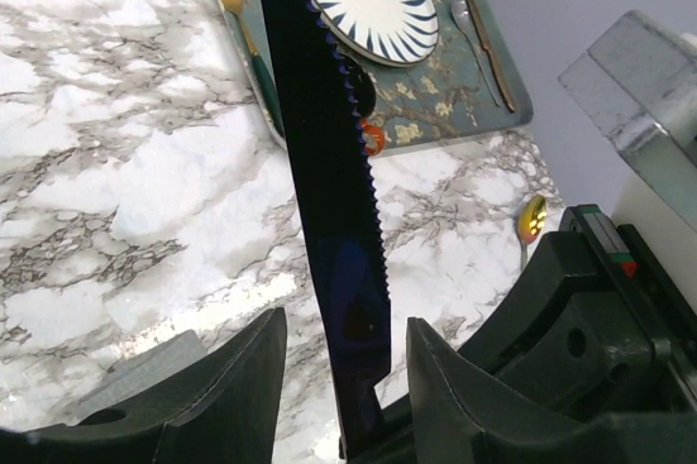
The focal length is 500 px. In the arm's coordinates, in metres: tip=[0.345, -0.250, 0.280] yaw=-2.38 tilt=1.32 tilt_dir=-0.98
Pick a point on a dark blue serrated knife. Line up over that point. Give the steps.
Dark blue serrated knife: pixel (316, 103)
Going straight down, the gripper lands at: (342, 330)
Offset right in the image ~ -0.037 m
Offset up in the image ~ 0.032 m
Image right, in the arm's axes = (cos(yaw), sin(yaw)) = (cos(-2.38), sin(-2.38)) = (-0.724, -0.690)
Image up, in the arm's axes = (-sin(yaw), cos(yaw)) = (0.690, -0.724)
Move = offset right * image right + offset up * image up = -0.037 * (-0.724, -0.690) + 0.032 * (0.690, -0.724) = (0.049, 0.002) m
Goal = tip + move = (0.345, -0.250) + (0.049, 0.002) = (0.394, -0.248) m
Distance to move = sqrt(0.049**2 + 0.002**2) = 0.049 m
Lined up to begin with (within 0.02 m)? 0.049 >= 0.02, so no
